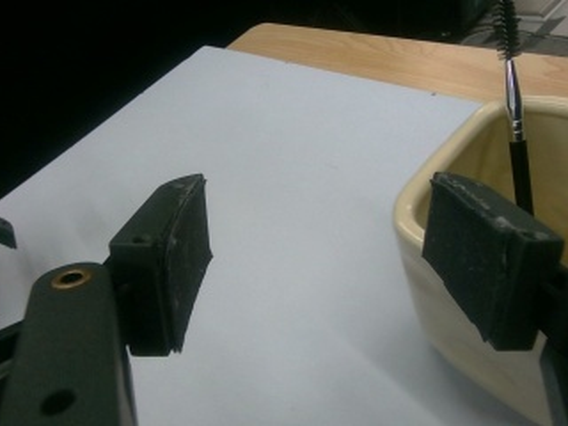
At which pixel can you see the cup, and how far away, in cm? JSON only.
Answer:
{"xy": [449, 146], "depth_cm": 15.3}

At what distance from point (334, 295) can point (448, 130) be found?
16.2 cm

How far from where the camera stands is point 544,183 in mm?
166

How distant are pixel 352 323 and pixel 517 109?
0.468 feet

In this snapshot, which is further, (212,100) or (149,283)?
(212,100)

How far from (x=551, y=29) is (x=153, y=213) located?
5.557 ft

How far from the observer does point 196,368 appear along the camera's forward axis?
0.248 metres

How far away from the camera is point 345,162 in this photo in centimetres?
31.9

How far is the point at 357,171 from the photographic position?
12.10 inches

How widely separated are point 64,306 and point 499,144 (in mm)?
170

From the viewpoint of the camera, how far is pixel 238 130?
0.408 metres

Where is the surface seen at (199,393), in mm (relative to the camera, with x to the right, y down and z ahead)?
(-51, 110, 236)

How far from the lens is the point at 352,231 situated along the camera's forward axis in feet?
0.891

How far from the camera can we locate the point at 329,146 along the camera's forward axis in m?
0.339

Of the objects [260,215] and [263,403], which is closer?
[263,403]

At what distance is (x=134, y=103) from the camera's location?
558 millimetres

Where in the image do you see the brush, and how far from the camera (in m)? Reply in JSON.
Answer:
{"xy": [512, 91], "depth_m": 0.149}

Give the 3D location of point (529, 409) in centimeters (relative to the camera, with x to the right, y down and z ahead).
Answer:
(10.3, 8.2, 15.8)

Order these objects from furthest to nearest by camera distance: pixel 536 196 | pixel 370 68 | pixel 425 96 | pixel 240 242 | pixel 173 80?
1. pixel 173 80
2. pixel 370 68
3. pixel 425 96
4. pixel 240 242
5. pixel 536 196
